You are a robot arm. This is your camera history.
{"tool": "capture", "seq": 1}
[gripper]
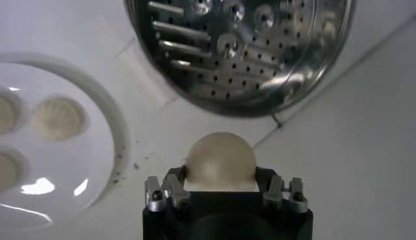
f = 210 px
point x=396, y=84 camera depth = 62.5 cm
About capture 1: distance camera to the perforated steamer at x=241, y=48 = 33.3 cm
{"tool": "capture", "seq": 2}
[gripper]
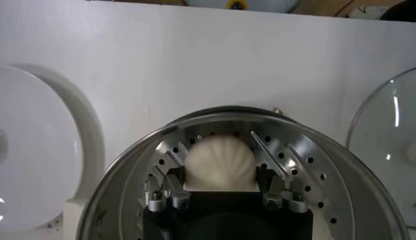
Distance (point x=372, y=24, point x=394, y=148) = 22.0 cm
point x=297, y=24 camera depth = 36.6 cm
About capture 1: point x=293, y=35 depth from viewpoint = 34.7 cm
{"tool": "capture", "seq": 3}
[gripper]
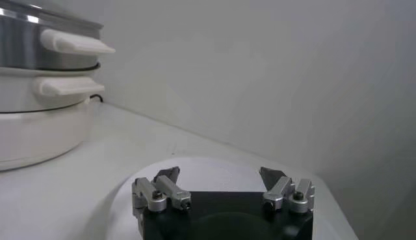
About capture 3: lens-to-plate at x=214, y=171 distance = 41.1 cm
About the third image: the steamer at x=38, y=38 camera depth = 25.6 cm
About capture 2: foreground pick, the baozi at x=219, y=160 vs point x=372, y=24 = the baozi at x=219, y=160
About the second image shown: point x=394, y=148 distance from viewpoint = 37.8 cm
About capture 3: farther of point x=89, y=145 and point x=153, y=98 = point x=153, y=98
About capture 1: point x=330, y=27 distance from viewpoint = 29.6 cm
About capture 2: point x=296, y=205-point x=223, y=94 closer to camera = point x=296, y=205
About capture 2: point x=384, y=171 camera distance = 38.5 cm
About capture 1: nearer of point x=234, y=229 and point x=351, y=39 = point x=234, y=229
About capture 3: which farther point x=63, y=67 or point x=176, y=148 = point x=176, y=148
